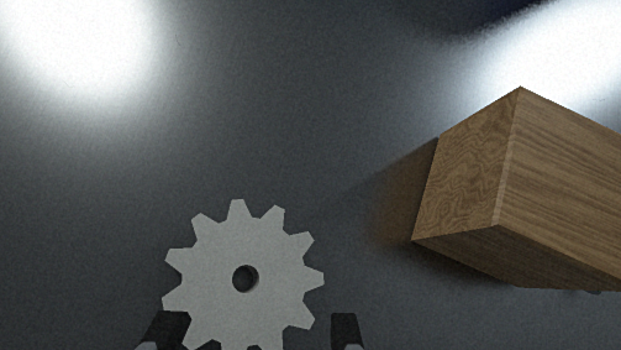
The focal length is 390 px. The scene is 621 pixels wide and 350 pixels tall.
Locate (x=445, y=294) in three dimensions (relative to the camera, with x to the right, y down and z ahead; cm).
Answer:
(5.8, 5.2, 17.6)

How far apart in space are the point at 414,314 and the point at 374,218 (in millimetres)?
43

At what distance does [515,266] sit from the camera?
15.7 cm

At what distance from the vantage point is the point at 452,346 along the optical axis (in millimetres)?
171

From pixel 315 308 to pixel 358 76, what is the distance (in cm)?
10.9

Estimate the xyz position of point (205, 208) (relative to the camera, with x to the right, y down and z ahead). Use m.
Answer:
(-0.043, 0.014, 0.160)

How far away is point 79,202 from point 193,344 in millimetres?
71

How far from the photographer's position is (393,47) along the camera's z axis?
0.202 m

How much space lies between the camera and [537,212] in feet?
0.432

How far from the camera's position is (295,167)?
17.4 cm

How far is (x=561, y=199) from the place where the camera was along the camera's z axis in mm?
135

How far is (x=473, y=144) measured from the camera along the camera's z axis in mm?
160

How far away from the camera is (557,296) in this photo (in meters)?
0.190

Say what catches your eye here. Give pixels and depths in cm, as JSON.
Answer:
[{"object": "gear", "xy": [232, 307], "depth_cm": 13.4}, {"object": "cube", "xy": [537, 197], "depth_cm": 13.3}]
